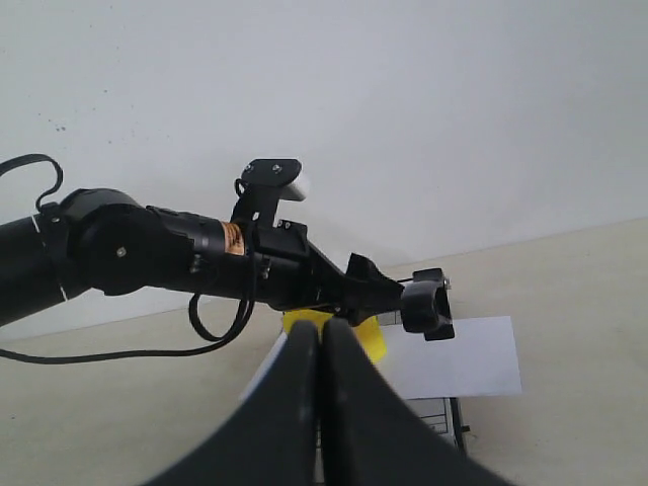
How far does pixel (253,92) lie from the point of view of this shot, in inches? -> 25.4 inches
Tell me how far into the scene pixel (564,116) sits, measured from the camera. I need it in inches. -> 23.6 inches
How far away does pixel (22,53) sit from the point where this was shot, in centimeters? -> 67.3 centimeters
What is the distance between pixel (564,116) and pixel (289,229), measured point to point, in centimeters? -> 39.6 centimeters
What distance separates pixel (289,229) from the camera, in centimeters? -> 39.7 centimeters
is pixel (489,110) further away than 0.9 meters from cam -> nope
